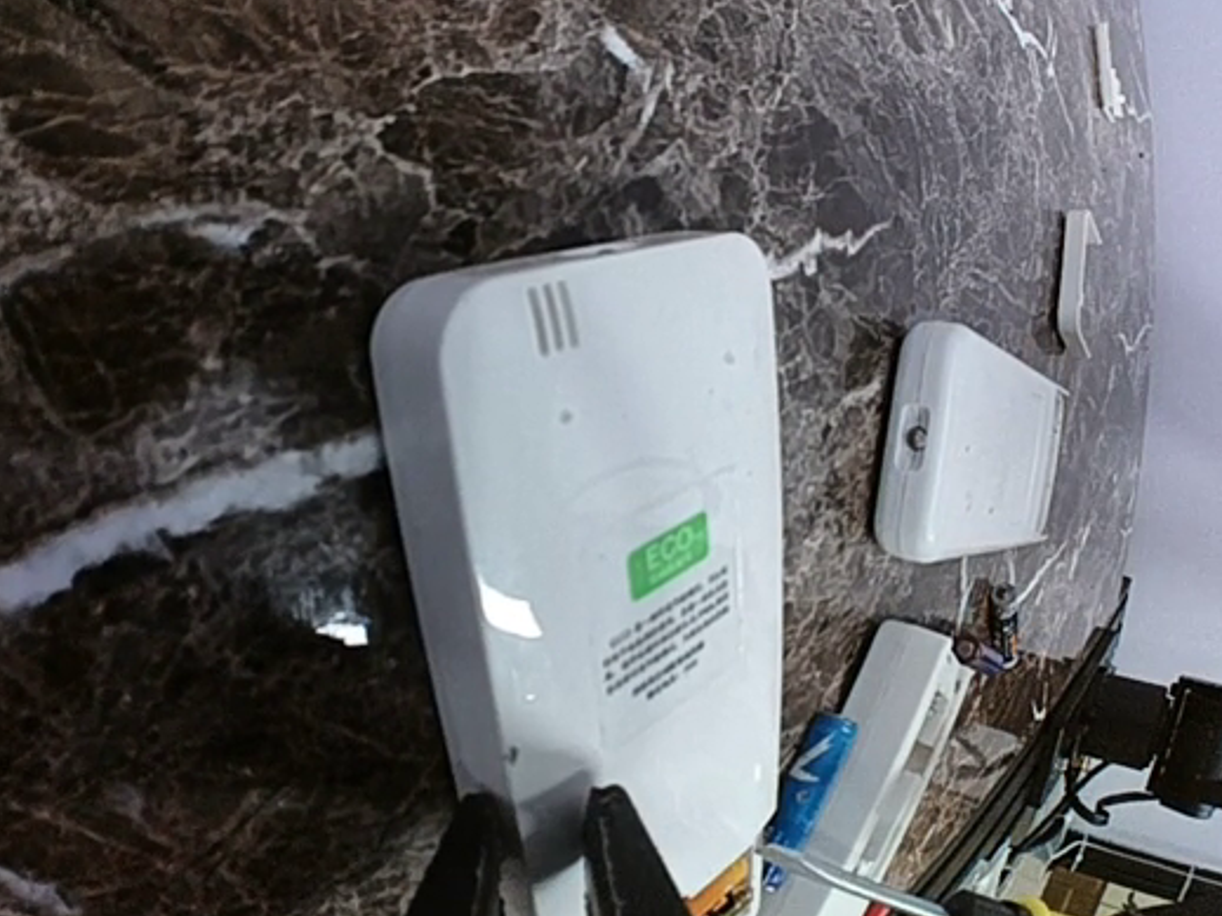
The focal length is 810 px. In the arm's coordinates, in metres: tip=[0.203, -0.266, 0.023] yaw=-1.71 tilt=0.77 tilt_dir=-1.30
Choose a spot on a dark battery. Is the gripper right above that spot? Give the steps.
Dark battery: at (1004, 596)
Going straight down, the gripper lands at: (545, 822)
Offset right in the image ≈ 0.224 m
Offset up in the image ≈ -0.042 m, after correcting for the viewing angle (in raw pixels, the point is above the landing spot)
Image right, in the arm's axes = (cos(yaw), sin(yaw)) = (cos(-1.71), sin(-1.71)) = (-0.139, -0.990)
Image up, in the arm's axes = (-sin(yaw), cos(yaw)) = (0.990, -0.139)
Move = offset right × image right + offset up × image up = 0.224 × (-0.139, -0.990) + (-0.042) × (0.990, -0.139) = (-0.073, -0.216) m
Goal = tip + move = (0.203, -0.266) + (-0.073, -0.216) = (0.130, -0.482) m
Distance to move = √((-0.073)² + (-0.216)²) = 0.228 m
Lined up (within 0.02 m)? 0.228 ≥ 0.02, so no
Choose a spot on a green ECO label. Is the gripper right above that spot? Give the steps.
Green ECO label: at (658, 561)
Going straight down, the gripper lands at: (545, 822)
Offset right in the image ≈ 0.015 m
Offset up in the image ≈ 0.033 m
Image right, in the arm's axes = (cos(yaw), sin(yaw)) = (cos(-1.71), sin(-1.71)) = (-0.139, -0.990)
Image up, in the arm's axes = (-sin(yaw), cos(yaw)) = (0.990, -0.139)
Move = offset right × image right + offset up × image up = 0.015 × (-0.139, -0.990) + 0.033 × (0.990, -0.139) = (0.031, -0.019) m
Goal = tip + move = (0.203, -0.266) + (0.031, -0.019) = (0.234, -0.285) m
Distance to move = √(0.031² + (-0.019)²) = 0.036 m
Lined up (within 0.02 m)? 0.036 ≥ 0.02, so no
